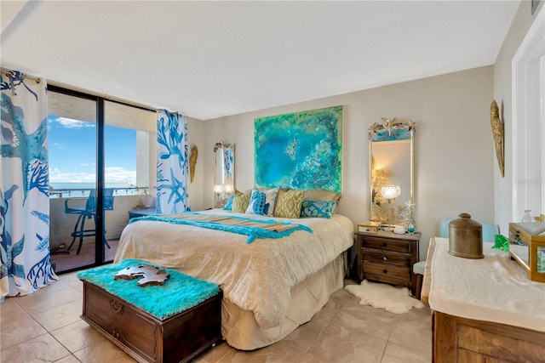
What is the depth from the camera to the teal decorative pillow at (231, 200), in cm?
396.8
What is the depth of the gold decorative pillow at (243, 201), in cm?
375.2
